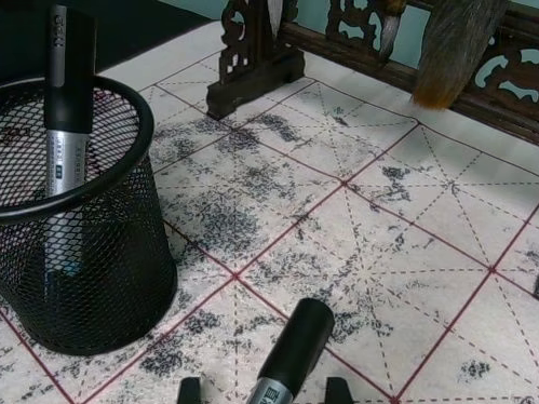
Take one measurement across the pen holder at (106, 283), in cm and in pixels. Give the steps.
True size ≈ 12.0 cm
Edge pixels: (17, 83), (57, 350)
Size in pixels = √((57 − 17)² + (350 − 83)²) = 270 px
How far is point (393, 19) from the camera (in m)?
0.231
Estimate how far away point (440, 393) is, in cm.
19.0
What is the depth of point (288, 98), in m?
0.346
